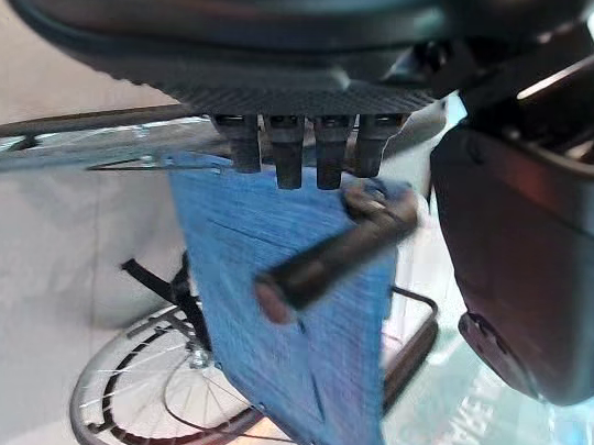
### Is pixel 99,184 at a shallower depth than pixel 321,345?
[1] Yes
[2] No
2

### Using depth, how far is pixel 321,345 from pixel 144,433?
[1] 77.9 centimetres
[2] 46.2 centimetres
2

### Quick one: pixel 266,369 nearer the lens than pixel 194,1?
[1] No
[2] Yes
1

### How far back from the lens is pixel 486,322?
[1] 8.2 centimetres
[2] 13.7 centimetres
[3] 5.0 centimetres
1

### From this vantage point, how far off is pixel 144,433?
[1] 61.6 centimetres
[2] 30.6 centimetres
1

### Length of the straight line joining pixel 99,184 and pixel 486,322?
[1] 85.2 centimetres
[2] 42.7 centimetres
1

### What's the depth to pixel 393,400?
[1] 57.4 centimetres
[2] 27.1 centimetres
[3] 12.8 centimetres
[4] 6.0 centimetres
1

